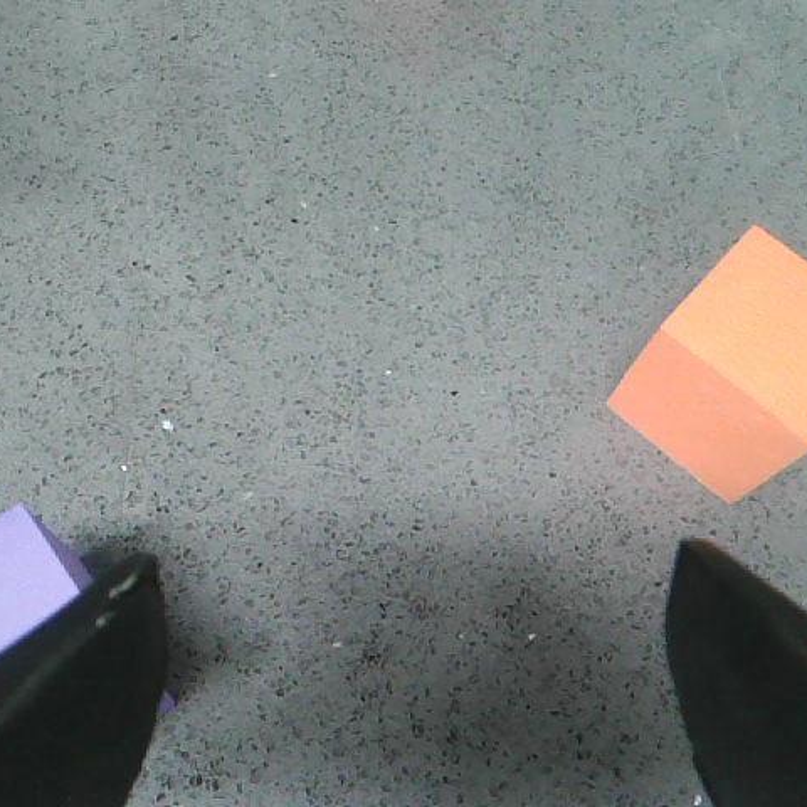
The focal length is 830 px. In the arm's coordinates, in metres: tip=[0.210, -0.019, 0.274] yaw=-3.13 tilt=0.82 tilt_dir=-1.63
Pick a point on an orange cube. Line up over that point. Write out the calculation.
Orange cube: at (754, 365)
Going straight down, the gripper lands at: (398, 716)
Gap right in the image ≈ 0.114 m
Gap up in the image ≈ 0.100 m
Image right, in the arm's axes = (cos(yaw), sin(yaw)) = (cos(-3.13), sin(-3.13)) = (-1.000, -0.012)
Image up, in the arm's axes = (-sin(yaw), cos(yaw)) = (0.012, -1.000)
Move = gap right · image right + gap up · image up = 0.114 · (-1.000, -0.012) + 0.100 · (0.012, -1.000) = (-0.113, -0.101) m
New position = tip + move = (0.210, -0.019) + (-0.113, -0.101) = (0.097, -0.120) m
Distance to move = √((-0.113)² + (-0.101)²) = 0.152 m
Lined up before the move (within 0.02 m)? 0.152 ≥ 0.02, so no
